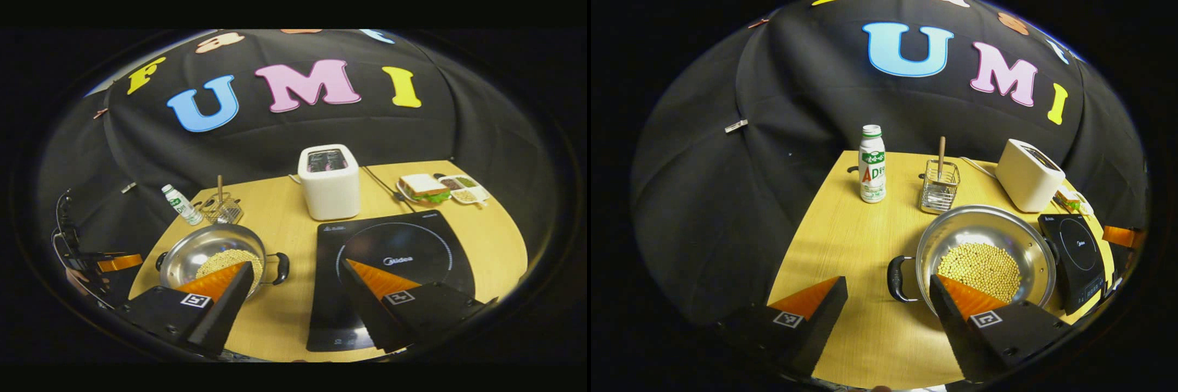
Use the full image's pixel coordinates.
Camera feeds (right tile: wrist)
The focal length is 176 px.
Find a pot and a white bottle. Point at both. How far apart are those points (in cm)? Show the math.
Pot: at (986, 256), depth ≈ 30.7 cm
White bottle: at (872, 164), depth ≈ 35.2 cm
Difference in the image plane ≈ 31.7 cm
Depth difference = 35.2 − 30.7 = 4.5 cm
Distance = √(difference in the image plane² + depth difference²) = √(31.7² + 4.5²) = 32.0 cm
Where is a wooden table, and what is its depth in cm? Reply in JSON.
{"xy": [861, 245], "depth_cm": 33.3}
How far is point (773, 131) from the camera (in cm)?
54.0
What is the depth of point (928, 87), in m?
0.533
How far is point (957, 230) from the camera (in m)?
0.331
